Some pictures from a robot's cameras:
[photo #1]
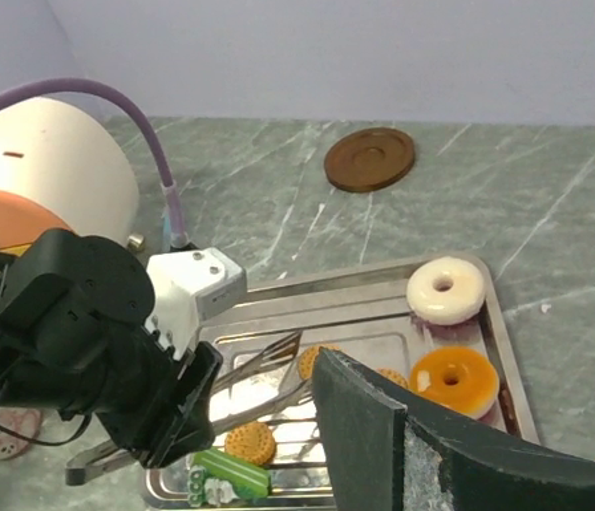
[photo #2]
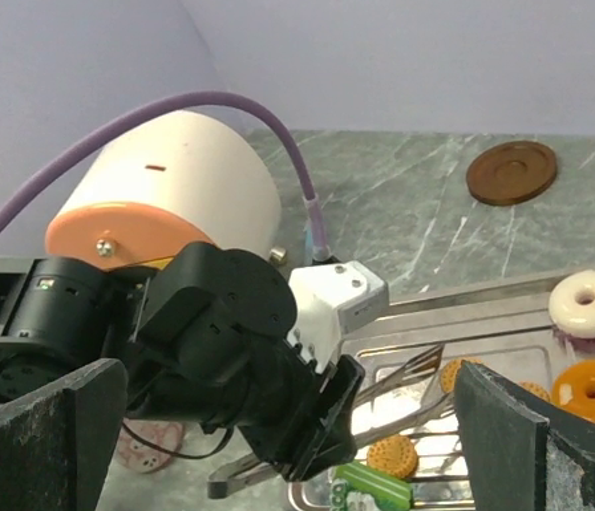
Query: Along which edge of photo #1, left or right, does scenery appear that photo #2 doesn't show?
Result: Right
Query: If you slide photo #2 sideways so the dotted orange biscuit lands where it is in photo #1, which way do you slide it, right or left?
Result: Left
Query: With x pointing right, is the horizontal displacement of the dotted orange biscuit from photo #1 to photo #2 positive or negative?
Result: Positive
